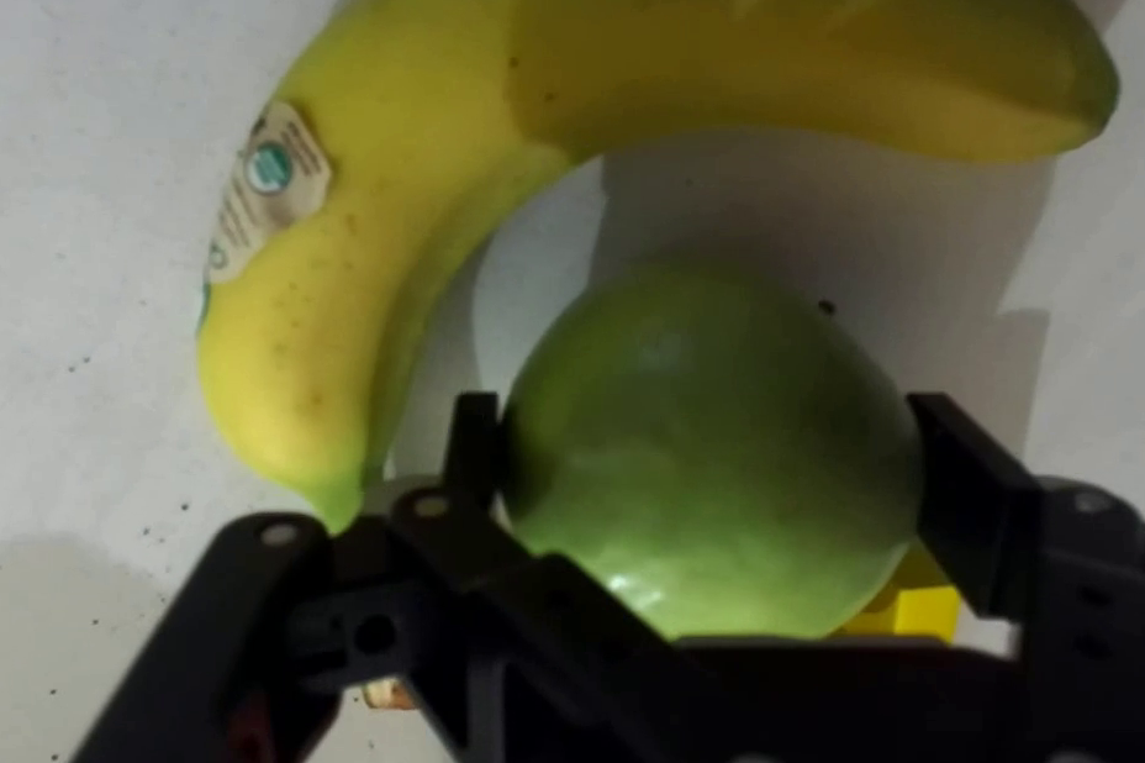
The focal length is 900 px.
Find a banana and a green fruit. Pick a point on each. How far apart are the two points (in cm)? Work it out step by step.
Banana: pixel (473, 63), depth: about 13.7 cm
Green fruit: pixel (708, 482), depth: about 13.8 cm
Offset in the image plane: about 7.3 cm
Depth offset = 13.8 - 13.7 = 0.1 cm
Straight-line distance = sqrt(offset in the image plane^2 + depth offset^2) = sqrt(7.3^2 + 0.1^2) = 7.3 cm
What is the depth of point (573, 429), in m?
0.144
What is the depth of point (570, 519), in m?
0.144
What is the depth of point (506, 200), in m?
0.152
